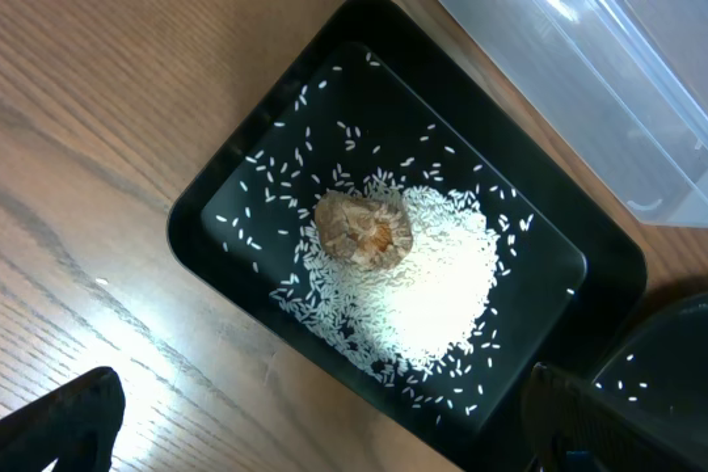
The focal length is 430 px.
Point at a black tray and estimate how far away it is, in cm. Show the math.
Location: (392, 96)
Opposite edges: (255, 109), (589, 369)
Apparent size = √((589 − 255)² + (369 − 109)²) = 423 px
Physical size ≈ 28.9 cm
Distance = focal length × physical size ÷ apparent size = 430 × 28.9 ÷ 423 = 29.4 cm
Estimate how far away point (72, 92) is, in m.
0.24
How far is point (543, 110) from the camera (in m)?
0.30
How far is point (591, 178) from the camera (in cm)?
32.3
